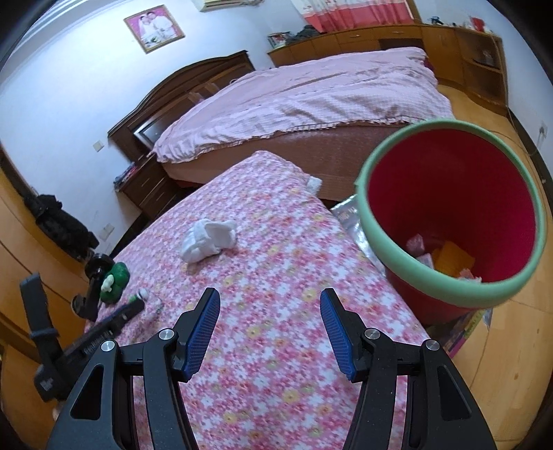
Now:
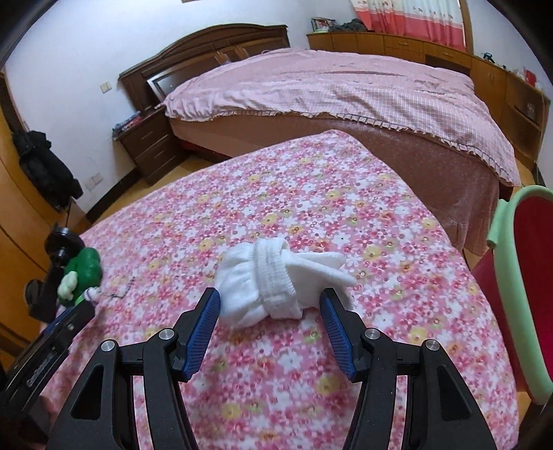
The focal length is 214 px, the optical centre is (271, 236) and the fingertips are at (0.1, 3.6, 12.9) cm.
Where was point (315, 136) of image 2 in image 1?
[245, 160]
